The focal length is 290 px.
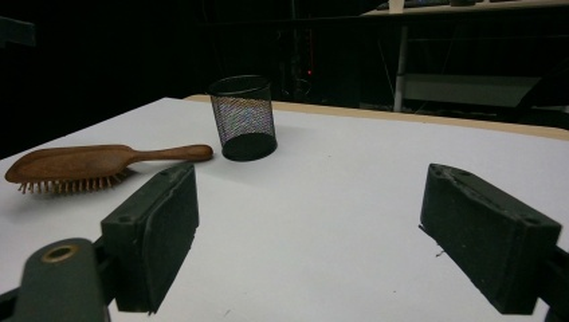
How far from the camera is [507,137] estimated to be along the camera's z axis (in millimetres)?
386

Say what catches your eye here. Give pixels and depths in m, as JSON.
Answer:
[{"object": "brush", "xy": [74, 164], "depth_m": 0.356}]

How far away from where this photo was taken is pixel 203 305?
0.217 metres

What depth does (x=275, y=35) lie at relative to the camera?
1873 millimetres

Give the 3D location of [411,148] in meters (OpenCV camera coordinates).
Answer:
(0.169, -0.016, 0.387)

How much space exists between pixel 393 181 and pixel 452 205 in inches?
10.23

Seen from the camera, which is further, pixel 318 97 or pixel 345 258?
pixel 318 97

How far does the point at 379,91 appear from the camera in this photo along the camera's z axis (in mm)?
2020

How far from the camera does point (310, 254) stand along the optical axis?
24.9 cm

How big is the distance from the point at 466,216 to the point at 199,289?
8.33 inches

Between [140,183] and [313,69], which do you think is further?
[313,69]

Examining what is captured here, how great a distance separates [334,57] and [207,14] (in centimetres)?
89.8

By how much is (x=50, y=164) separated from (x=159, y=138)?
0.172m

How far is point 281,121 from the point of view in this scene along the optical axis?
0.520 metres

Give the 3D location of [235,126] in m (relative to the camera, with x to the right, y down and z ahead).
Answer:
(-0.063, -0.044, 0.379)

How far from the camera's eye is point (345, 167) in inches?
14.35

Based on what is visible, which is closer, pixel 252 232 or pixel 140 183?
pixel 252 232

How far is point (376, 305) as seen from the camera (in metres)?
0.204
